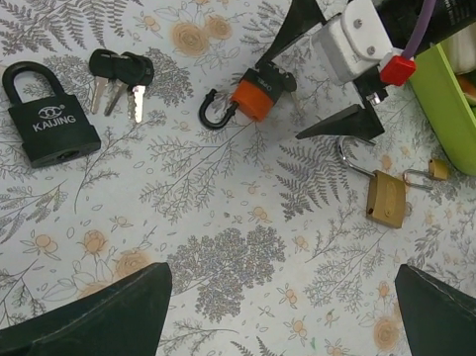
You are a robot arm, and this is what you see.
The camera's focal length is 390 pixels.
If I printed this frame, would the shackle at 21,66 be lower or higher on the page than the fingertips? higher
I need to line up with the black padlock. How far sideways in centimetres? 18.8 centimetres to the left
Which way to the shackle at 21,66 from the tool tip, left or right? left
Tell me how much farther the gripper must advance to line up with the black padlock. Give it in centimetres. approx. 17.7 centimetres
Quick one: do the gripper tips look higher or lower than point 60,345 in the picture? higher
